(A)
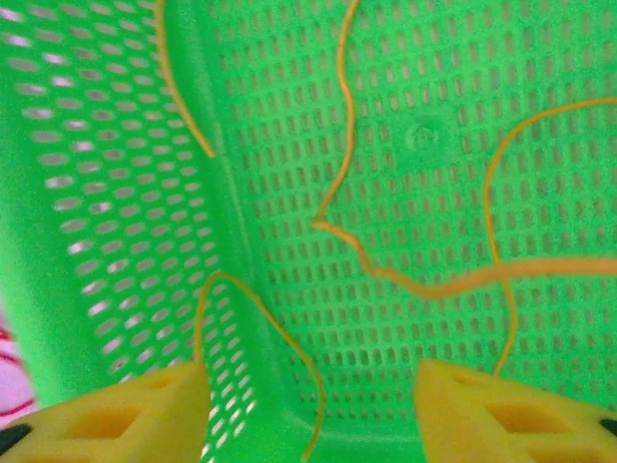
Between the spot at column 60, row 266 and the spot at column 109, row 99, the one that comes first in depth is the spot at column 60, row 266.
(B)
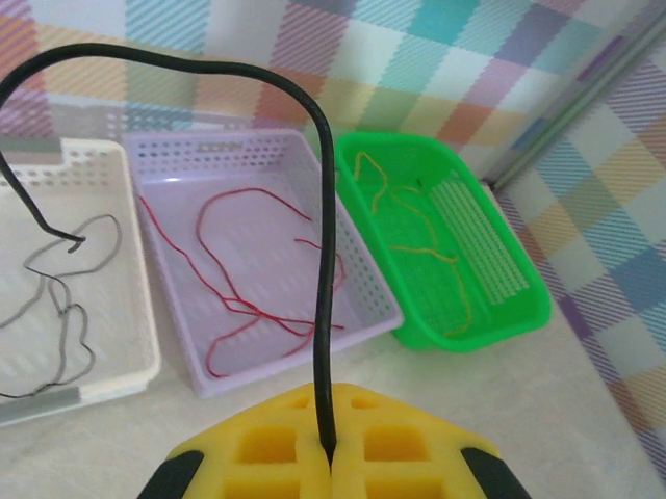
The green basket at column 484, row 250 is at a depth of 68.5 cm.
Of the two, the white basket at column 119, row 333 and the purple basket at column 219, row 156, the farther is the purple basket.
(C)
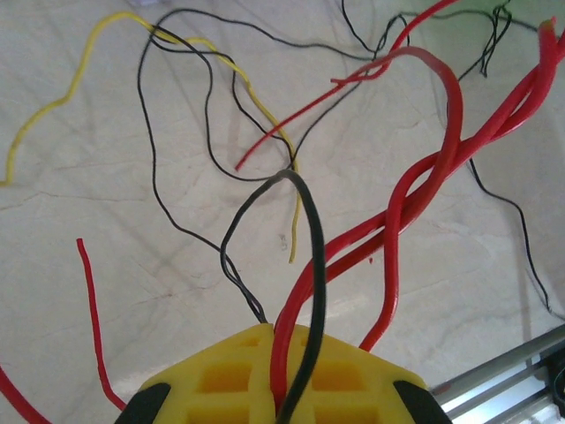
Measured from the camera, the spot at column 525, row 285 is 34.7 cm away.
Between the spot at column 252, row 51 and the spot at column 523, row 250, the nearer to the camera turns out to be the spot at column 252, row 51.
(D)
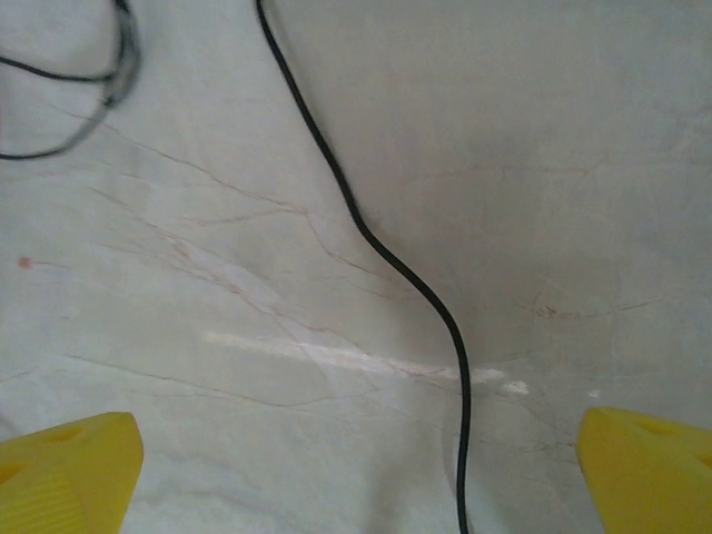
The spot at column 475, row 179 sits 12.2 cm from the camera.
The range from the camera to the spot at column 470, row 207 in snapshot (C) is 32.2 cm.
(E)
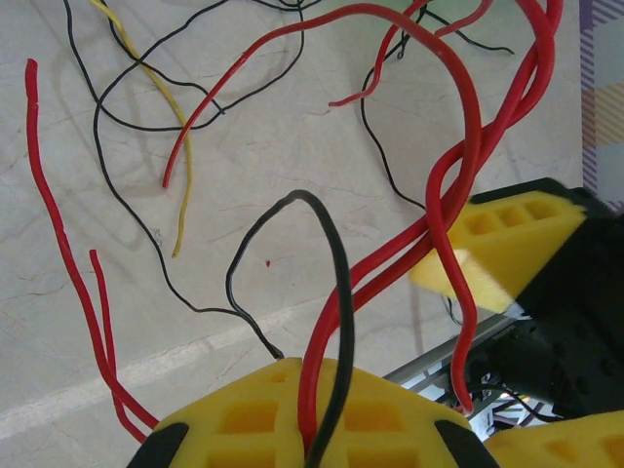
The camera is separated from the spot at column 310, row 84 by 28.6 cm.
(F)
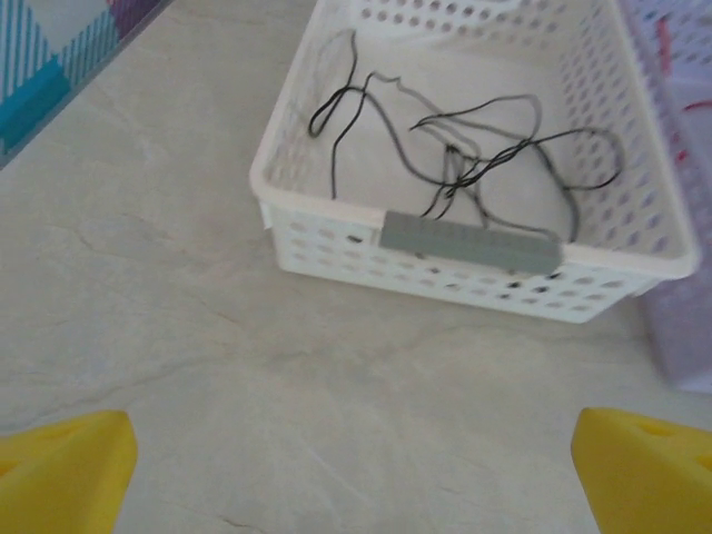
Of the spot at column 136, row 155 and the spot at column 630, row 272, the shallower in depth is the spot at column 630, row 272.
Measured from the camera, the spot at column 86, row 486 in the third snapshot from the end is 7.7 cm away.
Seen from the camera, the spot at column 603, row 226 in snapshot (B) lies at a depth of 76.3 cm.
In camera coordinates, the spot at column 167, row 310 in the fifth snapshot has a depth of 23.9 cm.
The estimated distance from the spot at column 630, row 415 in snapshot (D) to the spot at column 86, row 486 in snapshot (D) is 10.2 cm.
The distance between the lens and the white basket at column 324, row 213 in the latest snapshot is 19.1 cm.
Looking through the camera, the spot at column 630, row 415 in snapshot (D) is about 8.4 cm away.
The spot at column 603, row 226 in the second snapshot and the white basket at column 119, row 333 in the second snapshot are 82.5 cm apart.
